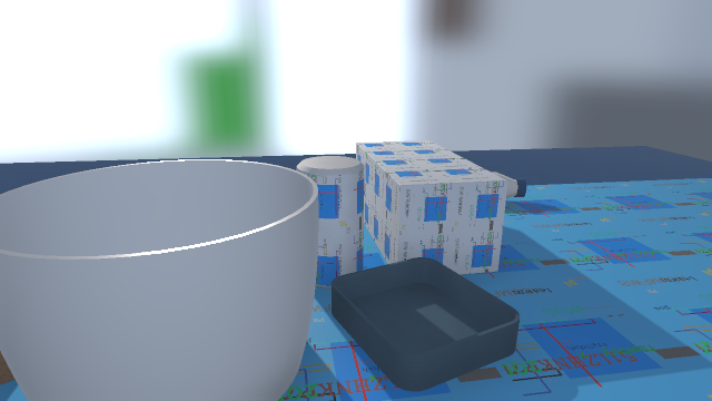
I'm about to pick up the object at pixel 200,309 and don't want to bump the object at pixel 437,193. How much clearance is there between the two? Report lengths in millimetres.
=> 112
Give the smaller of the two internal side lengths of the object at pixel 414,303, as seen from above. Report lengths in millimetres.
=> 108
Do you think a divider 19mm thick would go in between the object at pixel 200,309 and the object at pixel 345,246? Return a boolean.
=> True
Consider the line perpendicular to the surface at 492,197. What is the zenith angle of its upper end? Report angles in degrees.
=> 90
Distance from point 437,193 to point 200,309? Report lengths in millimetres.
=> 277
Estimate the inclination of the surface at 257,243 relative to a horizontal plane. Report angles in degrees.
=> 90
